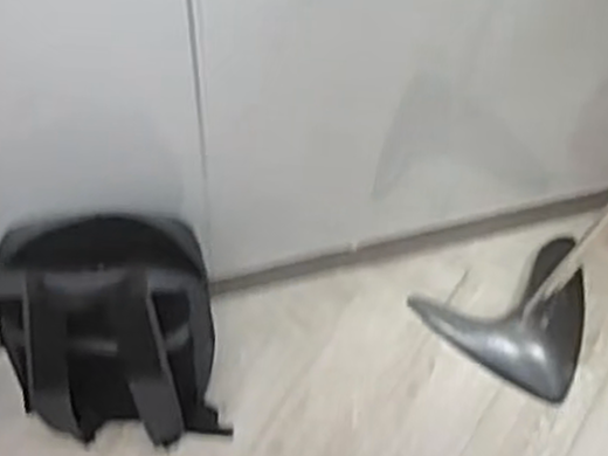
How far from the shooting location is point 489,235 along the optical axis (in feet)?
5.778

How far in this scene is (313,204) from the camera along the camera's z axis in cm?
171.2

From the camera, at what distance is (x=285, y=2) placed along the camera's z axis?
158.7 cm

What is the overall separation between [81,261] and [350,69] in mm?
663

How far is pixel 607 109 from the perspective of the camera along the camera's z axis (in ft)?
5.677

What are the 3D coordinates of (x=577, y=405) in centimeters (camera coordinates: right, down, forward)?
(47.2, 30.7, 160.3)

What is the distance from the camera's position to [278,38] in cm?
160.5

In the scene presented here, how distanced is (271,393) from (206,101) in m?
0.509

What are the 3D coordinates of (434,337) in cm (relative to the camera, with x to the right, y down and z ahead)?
(23.1, 19.4, 164.0)

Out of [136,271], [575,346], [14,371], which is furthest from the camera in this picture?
[575,346]

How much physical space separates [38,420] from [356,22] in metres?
0.875

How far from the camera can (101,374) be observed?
1449 mm

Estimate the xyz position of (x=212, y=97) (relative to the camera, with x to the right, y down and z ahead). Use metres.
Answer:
(-0.156, -0.221, 1.571)

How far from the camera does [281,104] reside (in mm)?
1643

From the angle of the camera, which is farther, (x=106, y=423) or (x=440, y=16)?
(x=440, y=16)

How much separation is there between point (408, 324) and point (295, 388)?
0.782 feet

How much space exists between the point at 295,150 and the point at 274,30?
0.708 feet

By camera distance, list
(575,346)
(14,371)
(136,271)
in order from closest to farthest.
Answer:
1. (136,271)
2. (14,371)
3. (575,346)

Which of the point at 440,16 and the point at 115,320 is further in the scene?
the point at 440,16

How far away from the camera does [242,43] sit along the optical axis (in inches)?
61.87

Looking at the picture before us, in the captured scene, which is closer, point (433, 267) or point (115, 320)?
point (115, 320)

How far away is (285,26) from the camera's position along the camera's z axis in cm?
160.4

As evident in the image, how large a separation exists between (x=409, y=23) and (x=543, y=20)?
238mm
